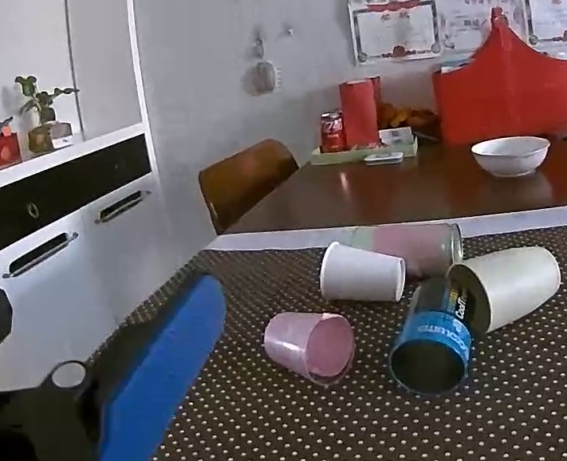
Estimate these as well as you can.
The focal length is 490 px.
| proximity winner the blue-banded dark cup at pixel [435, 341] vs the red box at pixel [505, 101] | The blue-banded dark cup |
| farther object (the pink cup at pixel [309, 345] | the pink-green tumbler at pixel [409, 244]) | The pink-green tumbler |
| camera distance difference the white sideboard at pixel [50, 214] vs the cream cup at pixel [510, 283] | 0.933 m |
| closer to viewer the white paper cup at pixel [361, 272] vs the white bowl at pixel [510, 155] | The white paper cup |
